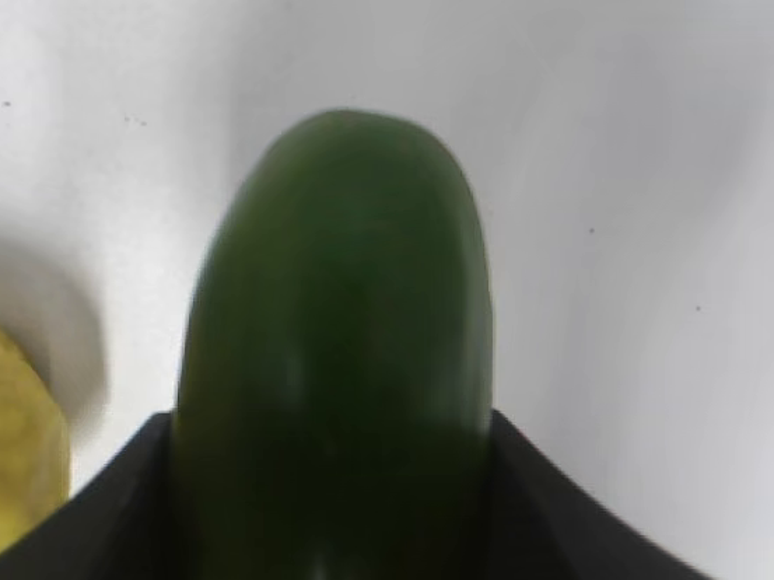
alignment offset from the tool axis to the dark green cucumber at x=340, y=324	right 0.1 in / up 1.4 in
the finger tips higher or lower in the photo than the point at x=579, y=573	higher
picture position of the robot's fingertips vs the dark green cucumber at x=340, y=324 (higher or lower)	lower
